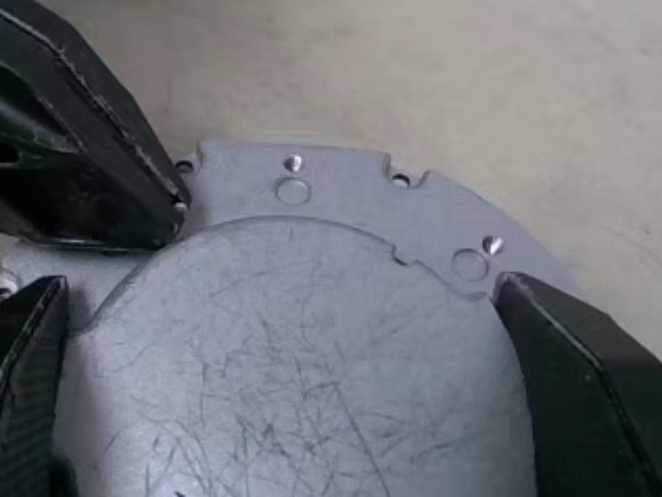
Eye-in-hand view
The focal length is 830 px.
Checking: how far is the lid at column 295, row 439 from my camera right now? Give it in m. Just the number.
0.092

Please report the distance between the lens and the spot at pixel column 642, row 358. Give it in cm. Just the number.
8.9

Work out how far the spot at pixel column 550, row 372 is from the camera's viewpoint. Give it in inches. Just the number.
3.7

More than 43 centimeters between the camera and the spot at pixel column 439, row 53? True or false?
False

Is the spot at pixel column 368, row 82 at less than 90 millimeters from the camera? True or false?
False

